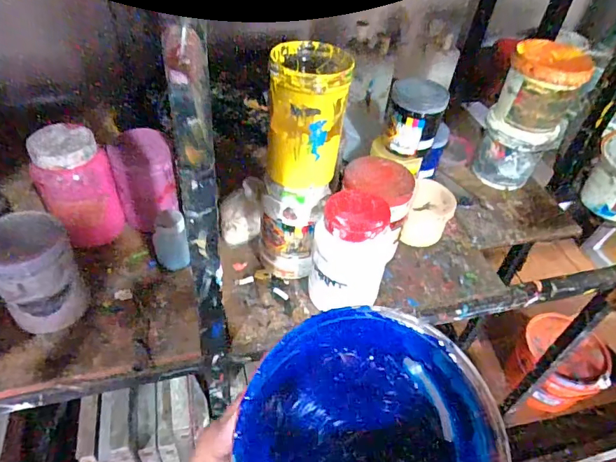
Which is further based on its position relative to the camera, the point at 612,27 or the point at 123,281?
the point at 612,27

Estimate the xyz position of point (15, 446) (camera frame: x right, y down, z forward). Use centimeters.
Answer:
(-38.4, 28.4, 58.8)

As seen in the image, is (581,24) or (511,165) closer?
(511,165)

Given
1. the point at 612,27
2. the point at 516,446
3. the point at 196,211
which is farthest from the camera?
the point at 516,446

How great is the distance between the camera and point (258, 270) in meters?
0.669

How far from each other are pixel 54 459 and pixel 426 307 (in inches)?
22.55

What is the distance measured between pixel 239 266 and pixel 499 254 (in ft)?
1.409

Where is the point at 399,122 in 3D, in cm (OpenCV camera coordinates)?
(14.2, -17.0, 69.7)

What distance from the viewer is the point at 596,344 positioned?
113.5cm

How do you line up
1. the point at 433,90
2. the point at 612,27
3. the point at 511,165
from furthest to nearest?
the point at 612,27 → the point at 511,165 → the point at 433,90

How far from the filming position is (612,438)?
1.227 meters

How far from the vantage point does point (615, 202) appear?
798mm

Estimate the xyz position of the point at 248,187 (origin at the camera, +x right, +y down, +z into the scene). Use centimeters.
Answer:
(-8.6, -6.4, 65.1)

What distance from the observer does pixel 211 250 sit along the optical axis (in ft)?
1.421

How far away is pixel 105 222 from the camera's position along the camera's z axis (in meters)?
0.665

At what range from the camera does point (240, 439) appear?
16.3cm

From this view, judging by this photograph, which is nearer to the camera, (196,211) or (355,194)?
(196,211)

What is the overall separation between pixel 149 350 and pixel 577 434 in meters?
1.200

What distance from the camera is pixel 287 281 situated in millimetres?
663

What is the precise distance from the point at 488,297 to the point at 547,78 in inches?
14.06

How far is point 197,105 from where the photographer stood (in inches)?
12.78

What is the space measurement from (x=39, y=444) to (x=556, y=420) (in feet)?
4.049

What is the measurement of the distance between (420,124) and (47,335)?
59.8cm
